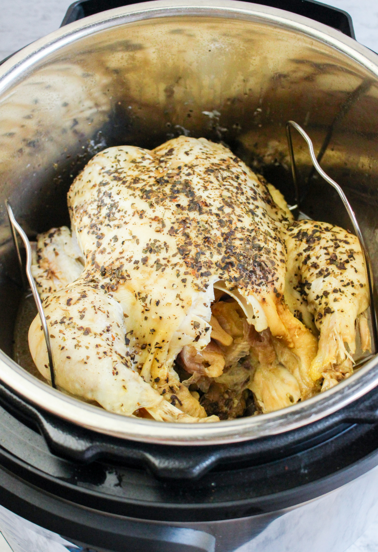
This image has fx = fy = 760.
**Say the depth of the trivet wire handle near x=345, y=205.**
440 millimetres

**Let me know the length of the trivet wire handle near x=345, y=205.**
143 millimetres

